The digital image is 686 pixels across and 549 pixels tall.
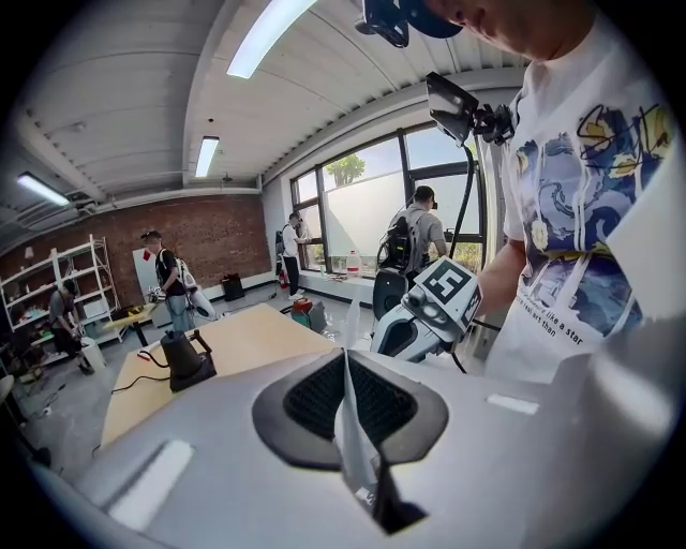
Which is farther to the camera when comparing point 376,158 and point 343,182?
point 343,182

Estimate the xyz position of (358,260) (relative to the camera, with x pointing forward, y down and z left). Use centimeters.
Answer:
(258.4, -22.2, -25.0)

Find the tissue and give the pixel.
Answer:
[351,424]

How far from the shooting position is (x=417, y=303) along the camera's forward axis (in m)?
0.229

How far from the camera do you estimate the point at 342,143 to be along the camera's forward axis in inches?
81.98

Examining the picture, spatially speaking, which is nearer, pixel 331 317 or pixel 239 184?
pixel 331 317

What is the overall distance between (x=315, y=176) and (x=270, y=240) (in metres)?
2.166

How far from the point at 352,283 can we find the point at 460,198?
1.955 metres

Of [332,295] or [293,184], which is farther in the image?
[293,184]

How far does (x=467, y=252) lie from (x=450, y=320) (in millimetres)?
2090

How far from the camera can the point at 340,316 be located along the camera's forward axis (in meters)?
2.391

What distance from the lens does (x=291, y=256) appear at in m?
2.985

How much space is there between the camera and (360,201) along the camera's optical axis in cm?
253.3

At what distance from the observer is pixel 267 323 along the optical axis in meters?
0.862

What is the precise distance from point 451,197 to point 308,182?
2.794 metres

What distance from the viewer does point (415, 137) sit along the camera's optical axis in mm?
1702

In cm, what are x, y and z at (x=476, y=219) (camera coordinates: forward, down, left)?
(155.7, -65.2, -159.2)

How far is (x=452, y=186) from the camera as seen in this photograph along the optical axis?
1.612 m
